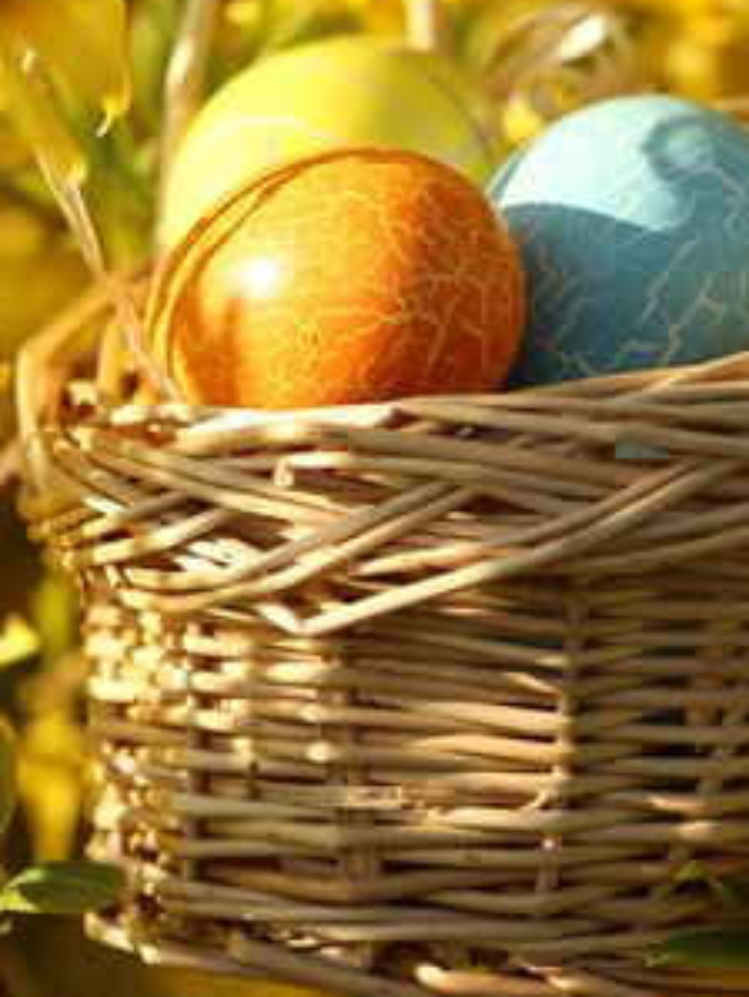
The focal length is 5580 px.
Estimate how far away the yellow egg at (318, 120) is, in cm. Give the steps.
Opposite edges: (160, 215), (500, 143)
Physical size ≈ 5.0 cm
Size in pixels = √((500 - 160)² + (215 - 143)²) = 348 px
Distance = focal length · physical size / size in pixels = 5580 · 5.0 / 348 = 80.2 cm
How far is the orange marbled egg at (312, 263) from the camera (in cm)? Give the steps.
Opposite edges: (153, 287), (526, 287)
Physical size ≈ 5.0 cm
Size in pixels = 526 - 153 = 373 px
Distance = focal length · physical size / size in pixels = 5580 · 5.0 / 373 = 74.8 cm
